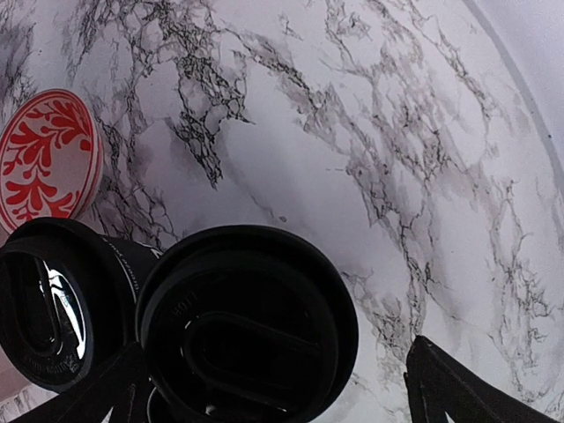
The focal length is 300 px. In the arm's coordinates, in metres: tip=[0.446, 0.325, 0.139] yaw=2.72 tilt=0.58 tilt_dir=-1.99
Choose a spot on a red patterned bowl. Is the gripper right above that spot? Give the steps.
Red patterned bowl: at (51, 154)
Where the gripper would land: (278, 362)
Offset right in the picture ≈ -0.194 m
Offset up in the picture ≈ 0.116 m
Picture right, in the arm's axes = (cos(yaw), sin(yaw)) = (cos(2.72), sin(2.72)) = (-0.912, 0.409)
Picture up, in the arm's axes = (-sin(yaw), cos(yaw)) = (-0.409, -0.912)
Move = offset right × picture right + offset up × picture up = -0.194 × (-0.912, 0.409) + 0.116 × (-0.409, -0.912) = (0.129, -0.185) m
Goal = tip + move = (0.446, 0.325) + (0.129, -0.185) = (0.575, 0.140) m
Length of the move = √(0.129² + (-0.185)²) = 0.226 m
Lined up (within 0.02 m)? 0.226 ≥ 0.02, so no
